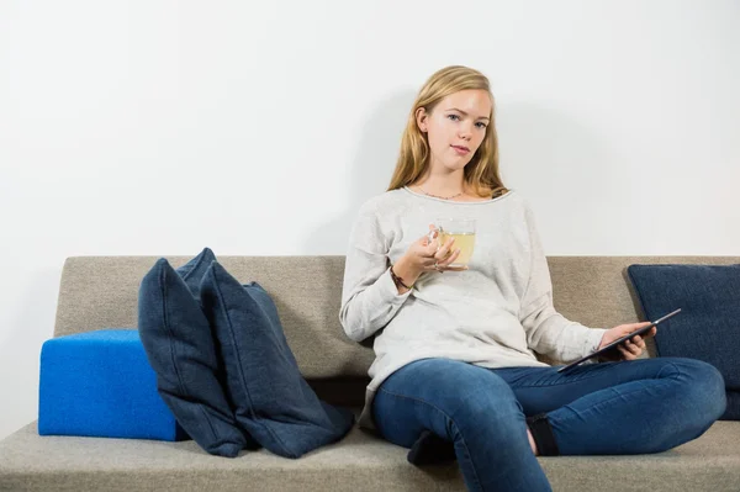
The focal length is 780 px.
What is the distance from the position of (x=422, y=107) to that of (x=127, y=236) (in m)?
0.97

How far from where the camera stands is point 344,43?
242 cm

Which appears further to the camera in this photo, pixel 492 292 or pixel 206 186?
pixel 206 186

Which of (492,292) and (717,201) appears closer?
(492,292)

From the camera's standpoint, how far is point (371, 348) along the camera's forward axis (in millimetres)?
2164

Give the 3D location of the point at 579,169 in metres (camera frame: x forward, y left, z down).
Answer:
(2.49, -0.66, -0.24)

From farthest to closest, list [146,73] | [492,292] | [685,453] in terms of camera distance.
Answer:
[146,73] > [492,292] > [685,453]

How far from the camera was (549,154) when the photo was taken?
2488 mm

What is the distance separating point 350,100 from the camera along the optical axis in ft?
7.93

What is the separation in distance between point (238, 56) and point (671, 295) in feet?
4.79

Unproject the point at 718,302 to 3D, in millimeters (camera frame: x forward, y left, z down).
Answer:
(2215, -985, 160)

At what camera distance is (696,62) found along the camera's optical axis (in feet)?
8.29

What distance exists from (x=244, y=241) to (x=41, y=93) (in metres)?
0.76

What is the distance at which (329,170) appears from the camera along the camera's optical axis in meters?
2.41

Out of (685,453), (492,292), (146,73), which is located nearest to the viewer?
(685,453)

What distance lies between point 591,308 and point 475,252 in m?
0.47

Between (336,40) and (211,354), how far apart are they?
116cm

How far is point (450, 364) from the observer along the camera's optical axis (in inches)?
66.0

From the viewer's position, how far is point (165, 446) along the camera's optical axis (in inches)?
67.9

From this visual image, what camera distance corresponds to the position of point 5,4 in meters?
2.35

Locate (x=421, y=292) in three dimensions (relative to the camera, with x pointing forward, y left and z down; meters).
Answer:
(1.96, -0.13, 0.12)

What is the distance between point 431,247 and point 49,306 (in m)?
1.31

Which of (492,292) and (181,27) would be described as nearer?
(492,292)
